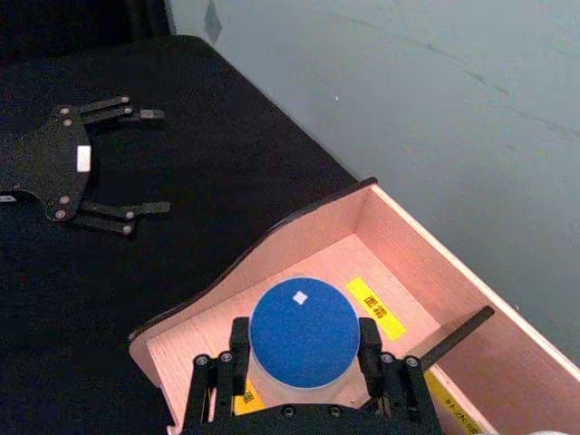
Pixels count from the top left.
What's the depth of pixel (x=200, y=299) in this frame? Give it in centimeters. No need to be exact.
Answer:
It's roughly 23 cm from the lens.
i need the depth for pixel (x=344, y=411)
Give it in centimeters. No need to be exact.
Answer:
Approximately 10 cm.
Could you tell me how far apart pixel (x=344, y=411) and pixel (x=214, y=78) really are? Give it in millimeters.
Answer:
It comes to 584 mm.
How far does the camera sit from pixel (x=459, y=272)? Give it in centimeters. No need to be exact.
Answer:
Around 21 cm.
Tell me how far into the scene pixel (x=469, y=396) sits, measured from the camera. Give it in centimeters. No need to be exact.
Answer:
About 25 cm from the camera.
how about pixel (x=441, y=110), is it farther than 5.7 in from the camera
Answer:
yes
